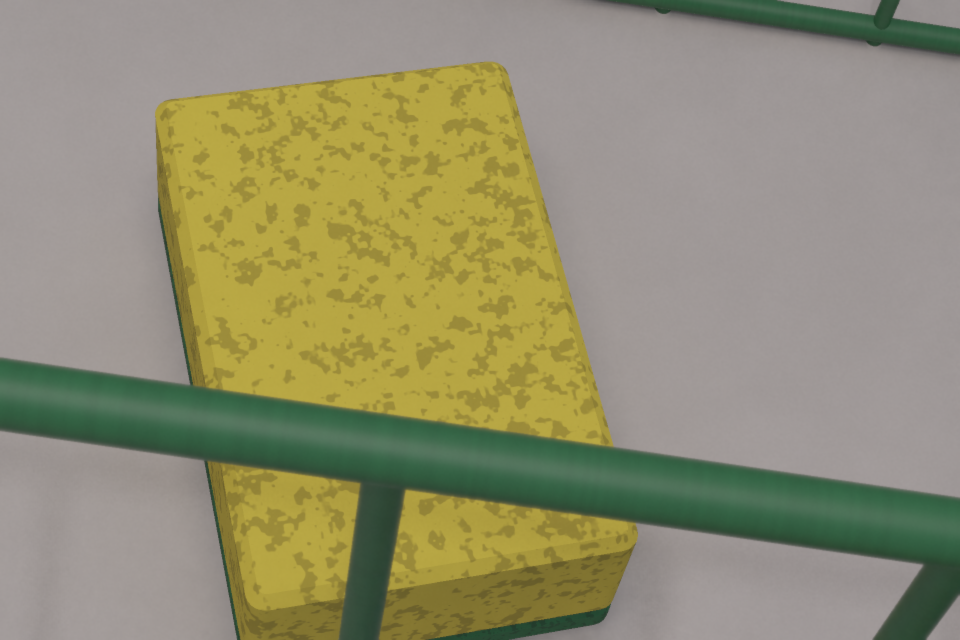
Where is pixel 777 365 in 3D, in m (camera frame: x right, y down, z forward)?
(0.057, 0.009, 0.425)

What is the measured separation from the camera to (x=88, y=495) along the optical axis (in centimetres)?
39.6

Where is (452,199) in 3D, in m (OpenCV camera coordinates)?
(-0.005, -0.021, 0.394)

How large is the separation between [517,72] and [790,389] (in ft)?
0.288

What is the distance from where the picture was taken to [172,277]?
1.360ft

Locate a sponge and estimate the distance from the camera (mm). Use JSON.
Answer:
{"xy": [386, 311], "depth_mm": 381}

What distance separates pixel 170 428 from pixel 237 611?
214mm

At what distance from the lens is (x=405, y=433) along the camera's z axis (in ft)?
0.544

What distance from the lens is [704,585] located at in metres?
0.400

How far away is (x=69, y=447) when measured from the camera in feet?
1.313

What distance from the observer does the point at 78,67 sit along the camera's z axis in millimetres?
442

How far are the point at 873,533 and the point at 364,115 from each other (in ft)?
0.806

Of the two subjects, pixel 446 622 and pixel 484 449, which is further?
pixel 446 622

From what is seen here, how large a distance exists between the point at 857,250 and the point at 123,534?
155 millimetres

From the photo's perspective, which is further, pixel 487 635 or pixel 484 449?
pixel 487 635

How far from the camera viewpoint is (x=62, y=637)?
15.04 inches

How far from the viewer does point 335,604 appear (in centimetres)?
35.7

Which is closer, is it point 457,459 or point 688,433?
point 457,459
